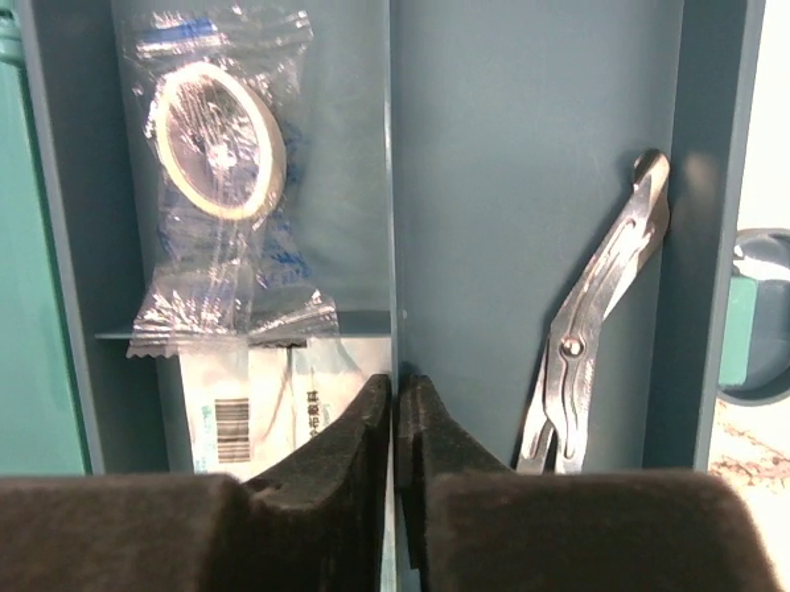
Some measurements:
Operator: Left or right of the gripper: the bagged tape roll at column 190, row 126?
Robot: Pretty sure it's left.
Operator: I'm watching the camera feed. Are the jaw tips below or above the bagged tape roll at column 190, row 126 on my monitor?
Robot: The jaw tips appear below the bagged tape roll at column 190, row 126 in the camera image.
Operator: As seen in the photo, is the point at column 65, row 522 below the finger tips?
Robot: Yep.
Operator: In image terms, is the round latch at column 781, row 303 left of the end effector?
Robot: nope
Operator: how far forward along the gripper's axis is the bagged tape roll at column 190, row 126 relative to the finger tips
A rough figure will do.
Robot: 4 cm along the approach axis.
